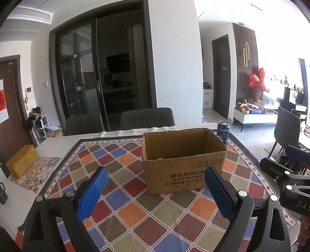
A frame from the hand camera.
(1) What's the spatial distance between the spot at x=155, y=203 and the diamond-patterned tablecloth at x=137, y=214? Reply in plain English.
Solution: 6.5 centimeters
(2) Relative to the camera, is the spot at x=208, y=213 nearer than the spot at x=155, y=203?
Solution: yes
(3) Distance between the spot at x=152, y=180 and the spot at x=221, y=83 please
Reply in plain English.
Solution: That's roughly 348.6 centimeters.
